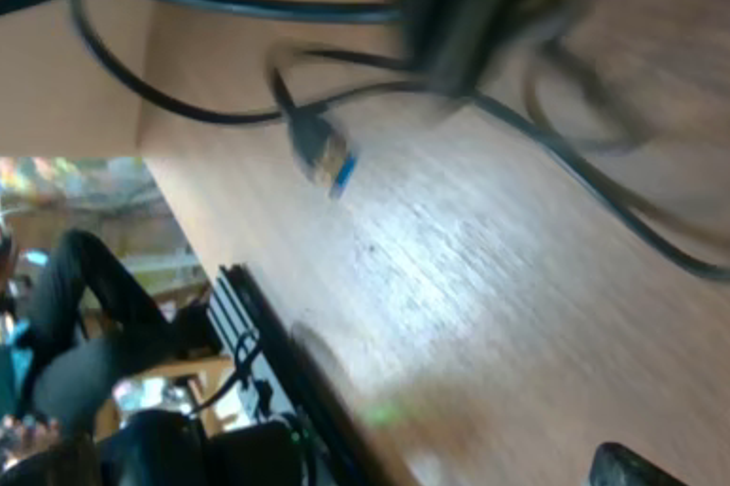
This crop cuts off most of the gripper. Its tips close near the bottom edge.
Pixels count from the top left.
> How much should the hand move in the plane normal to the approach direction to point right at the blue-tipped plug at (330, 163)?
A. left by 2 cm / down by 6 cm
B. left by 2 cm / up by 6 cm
A
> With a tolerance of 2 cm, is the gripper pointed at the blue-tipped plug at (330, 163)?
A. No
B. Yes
A
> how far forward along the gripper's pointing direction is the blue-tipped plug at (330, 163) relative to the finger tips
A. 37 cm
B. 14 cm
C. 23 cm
A
